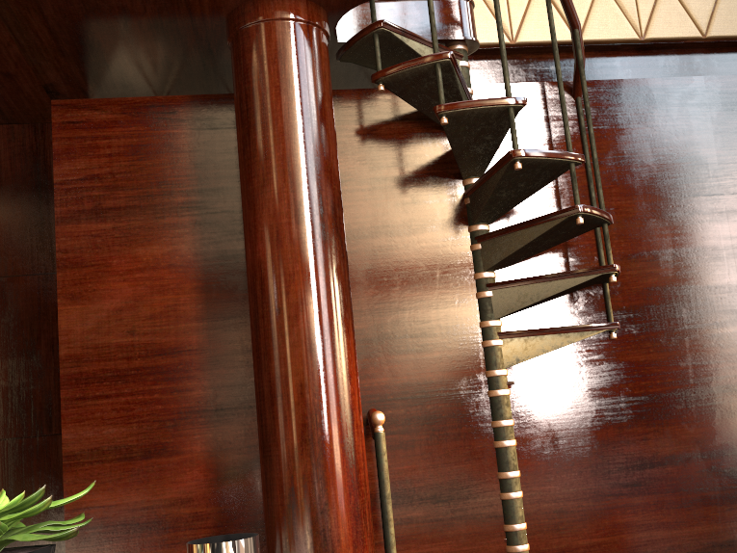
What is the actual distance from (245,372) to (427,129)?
1.05 metres

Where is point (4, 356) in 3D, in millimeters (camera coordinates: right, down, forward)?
(-1358, 300, 3216)

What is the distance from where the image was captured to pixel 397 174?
296cm

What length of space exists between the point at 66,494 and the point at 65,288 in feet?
2.10

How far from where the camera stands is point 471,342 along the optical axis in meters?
2.88

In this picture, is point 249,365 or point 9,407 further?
point 9,407

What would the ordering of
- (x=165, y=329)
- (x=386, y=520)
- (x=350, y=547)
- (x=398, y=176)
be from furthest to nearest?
(x=398, y=176)
(x=165, y=329)
(x=386, y=520)
(x=350, y=547)

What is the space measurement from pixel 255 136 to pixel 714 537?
2.00 meters

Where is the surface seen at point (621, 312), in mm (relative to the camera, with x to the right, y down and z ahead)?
(884, 126, 2962)

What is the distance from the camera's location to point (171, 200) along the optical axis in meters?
2.85

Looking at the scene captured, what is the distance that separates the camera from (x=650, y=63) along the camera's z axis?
390cm

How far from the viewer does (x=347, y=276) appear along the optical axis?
2.57 meters

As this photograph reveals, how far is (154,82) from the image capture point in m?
3.13

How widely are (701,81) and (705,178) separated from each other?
38 centimetres

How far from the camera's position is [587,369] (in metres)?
2.91

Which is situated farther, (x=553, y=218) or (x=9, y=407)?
(x=9, y=407)

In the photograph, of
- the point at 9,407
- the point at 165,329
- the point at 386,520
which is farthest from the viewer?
the point at 9,407

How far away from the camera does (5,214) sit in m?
3.32

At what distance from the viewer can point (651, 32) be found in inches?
150

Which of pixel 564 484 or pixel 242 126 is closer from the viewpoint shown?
pixel 242 126

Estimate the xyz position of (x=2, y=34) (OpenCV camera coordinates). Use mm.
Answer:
(-1138, -754, 2683)

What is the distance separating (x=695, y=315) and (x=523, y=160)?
93 cm

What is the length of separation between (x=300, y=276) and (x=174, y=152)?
0.74m
